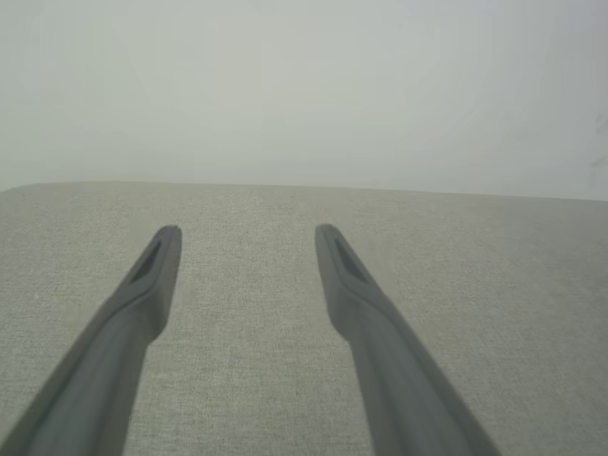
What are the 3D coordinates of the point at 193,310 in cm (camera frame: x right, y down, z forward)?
(-9.0, 6.7, 27.4)

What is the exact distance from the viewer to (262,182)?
688mm

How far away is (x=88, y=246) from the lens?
0.33 metres

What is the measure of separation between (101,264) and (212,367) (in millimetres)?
161

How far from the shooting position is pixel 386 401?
0.07 metres

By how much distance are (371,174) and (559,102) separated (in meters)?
0.38

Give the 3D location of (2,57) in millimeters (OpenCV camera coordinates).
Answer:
(-516, -292, 500)

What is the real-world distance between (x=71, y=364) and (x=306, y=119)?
24.55 inches

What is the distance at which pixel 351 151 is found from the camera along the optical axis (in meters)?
0.68

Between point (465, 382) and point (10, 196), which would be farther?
point (10, 196)

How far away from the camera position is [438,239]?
0.41 meters

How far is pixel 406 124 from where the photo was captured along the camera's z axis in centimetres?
67.3

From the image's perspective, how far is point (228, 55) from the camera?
0.56 metres

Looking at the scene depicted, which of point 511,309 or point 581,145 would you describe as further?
point 581,145

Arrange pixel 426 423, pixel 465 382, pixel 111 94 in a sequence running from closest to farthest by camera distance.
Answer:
1. pixel 426 423
2. pixel 465 382
3. pixel 111 94

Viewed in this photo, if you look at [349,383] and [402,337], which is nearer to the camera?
[402,337]

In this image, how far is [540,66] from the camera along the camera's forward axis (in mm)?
655

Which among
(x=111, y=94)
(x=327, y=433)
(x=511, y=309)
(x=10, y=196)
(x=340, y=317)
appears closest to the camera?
(x=340, y=317)

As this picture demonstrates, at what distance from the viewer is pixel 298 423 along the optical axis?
8.44 inches

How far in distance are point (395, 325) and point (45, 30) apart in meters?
0.70

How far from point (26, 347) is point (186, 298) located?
0.12m

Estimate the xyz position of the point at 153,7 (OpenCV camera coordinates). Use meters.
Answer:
(-0.241, -0.357, 0.505)

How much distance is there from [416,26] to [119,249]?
1.926ft
